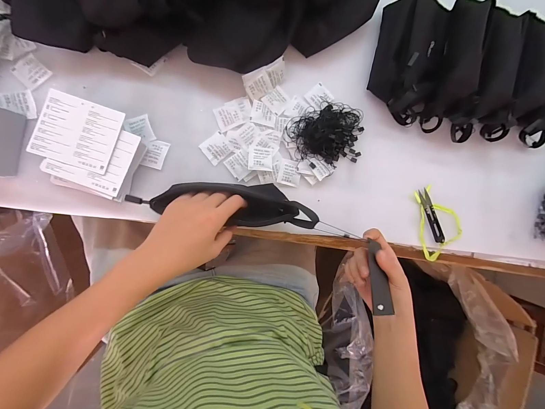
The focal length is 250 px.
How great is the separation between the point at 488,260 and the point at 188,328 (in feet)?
1.837

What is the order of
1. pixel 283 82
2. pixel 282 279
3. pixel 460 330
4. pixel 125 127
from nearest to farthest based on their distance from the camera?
1. pixel 125 127
2. pixel 283 82
3. pixel 282 279
4. pixel 460 330

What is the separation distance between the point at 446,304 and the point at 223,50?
1.028 metres

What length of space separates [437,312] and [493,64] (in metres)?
0.829

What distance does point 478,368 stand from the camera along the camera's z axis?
810 millimetres

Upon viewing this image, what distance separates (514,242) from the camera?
1.638ft

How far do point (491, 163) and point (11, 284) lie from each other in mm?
1010

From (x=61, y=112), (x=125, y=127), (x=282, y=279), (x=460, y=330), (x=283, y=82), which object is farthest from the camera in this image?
(x=460, y=330)

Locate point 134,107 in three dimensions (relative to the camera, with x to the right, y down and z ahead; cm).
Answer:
(-21.2, -14.9, 38.1)

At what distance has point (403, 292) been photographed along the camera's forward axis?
33.3 cm

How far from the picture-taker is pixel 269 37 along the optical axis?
1.205 feet

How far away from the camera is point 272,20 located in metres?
0.356

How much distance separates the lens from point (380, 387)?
34.5cm

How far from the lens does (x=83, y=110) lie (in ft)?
1.107

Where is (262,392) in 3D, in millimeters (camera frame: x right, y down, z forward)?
(-11, 196, 260)

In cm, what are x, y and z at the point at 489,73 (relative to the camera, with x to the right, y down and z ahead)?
(34.3, -20.8, 39.4)

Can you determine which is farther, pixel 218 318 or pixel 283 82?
pixel 283 82

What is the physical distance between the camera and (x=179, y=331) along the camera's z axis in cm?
34.5

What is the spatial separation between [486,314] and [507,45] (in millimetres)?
686

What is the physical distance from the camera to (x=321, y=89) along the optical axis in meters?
0.432

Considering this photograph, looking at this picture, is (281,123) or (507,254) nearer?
(281,123)

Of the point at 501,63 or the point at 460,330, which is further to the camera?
the point at 460,330

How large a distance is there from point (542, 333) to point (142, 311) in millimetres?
1744
